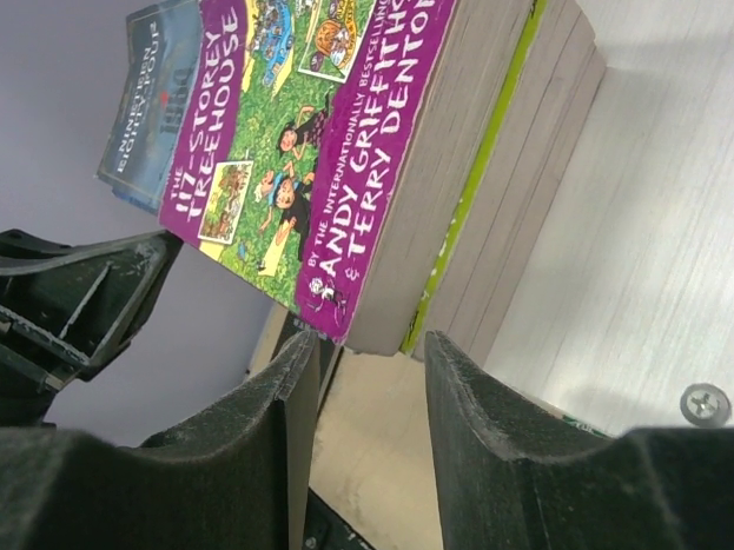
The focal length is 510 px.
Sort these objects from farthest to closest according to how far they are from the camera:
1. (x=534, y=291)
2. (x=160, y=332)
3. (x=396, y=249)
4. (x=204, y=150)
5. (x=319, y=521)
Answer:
(x=160, y=332) → (x=319, y=521) → (x=204, y=150) → (x=534, y=291) → (x=396, y=249)

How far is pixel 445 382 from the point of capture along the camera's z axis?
10.3cm

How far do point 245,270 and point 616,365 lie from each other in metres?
0.141

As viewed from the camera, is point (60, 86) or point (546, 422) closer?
point (546, 422)

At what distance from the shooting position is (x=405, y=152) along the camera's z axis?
0.152 meters

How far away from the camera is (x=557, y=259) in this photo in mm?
181

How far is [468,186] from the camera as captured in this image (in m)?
0.164

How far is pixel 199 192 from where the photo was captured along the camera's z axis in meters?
0.262

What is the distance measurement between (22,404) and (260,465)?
31.0 centimetres

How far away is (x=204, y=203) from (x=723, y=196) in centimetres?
21.6

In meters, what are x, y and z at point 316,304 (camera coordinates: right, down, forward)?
(-0.017, 0.010, 0.171)

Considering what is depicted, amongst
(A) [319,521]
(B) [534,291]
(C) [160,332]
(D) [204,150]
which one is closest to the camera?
(B) [534,291]

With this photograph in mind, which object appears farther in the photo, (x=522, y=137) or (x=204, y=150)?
(x=204, y=150)

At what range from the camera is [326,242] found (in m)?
0.173

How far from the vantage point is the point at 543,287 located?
181 mm

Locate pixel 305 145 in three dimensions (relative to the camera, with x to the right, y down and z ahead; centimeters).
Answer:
(-2.3, -4.9, 19.4)

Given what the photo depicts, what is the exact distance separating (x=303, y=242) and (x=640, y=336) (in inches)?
4.50

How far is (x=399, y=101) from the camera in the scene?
0.157 m

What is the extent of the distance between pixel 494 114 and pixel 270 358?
2.598 ft

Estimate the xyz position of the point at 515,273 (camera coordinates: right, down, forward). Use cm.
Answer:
(5.4, 0.0, 18.6)

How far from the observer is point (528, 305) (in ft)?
0.600

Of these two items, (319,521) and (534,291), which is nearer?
(534,291)
